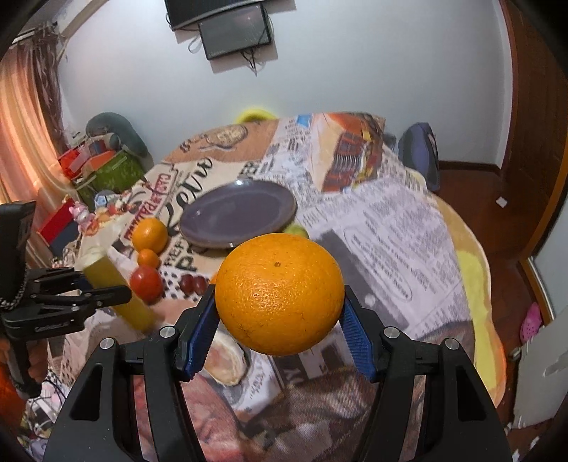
Looking at this photo, is the surface at (140, 237) or the surface at (233, 108) farther from where the picture was taken? -> the surface at (233, 108)
Depth estimate for the surface at (293, 255), please. -> 9.3 centimeters
How far is the surface at (166, 194) from me, looking through this camera? -> 48.6 centimeters
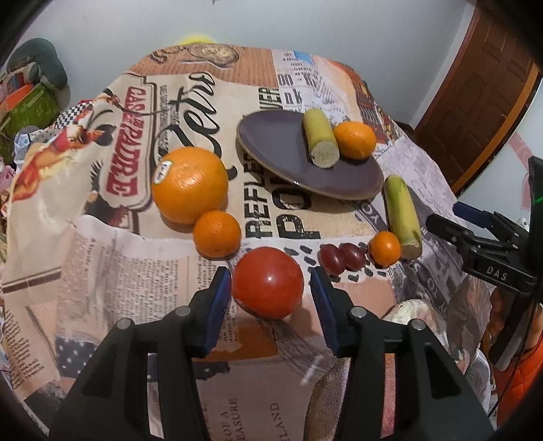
Looking at this photo, is the surface at (340, 72) or the surface at (101, 273) farther from where the picture was taken? -> the surface at (340, 72)
Depth estimate for the surface at (154, 235), please. -> 15.9 centimeters
How far is the surface at (371, 142) from me, looking through this camera? -> 24.0 centimeters
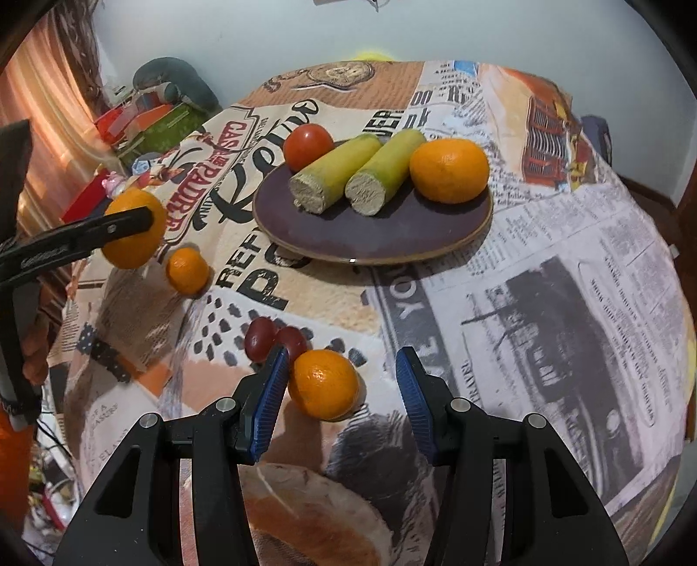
Looking at this photo, is the surface at (436, 441) or the surface at (229, 101) farther from where the picture was taken? -> the surface at (229, 101)
Depth estimate for the surface at (335, 418), please. -> 12.2 centimeters
How far is the surface at (388, 456) from me, looking through this camera? -> 10.9 centimeters
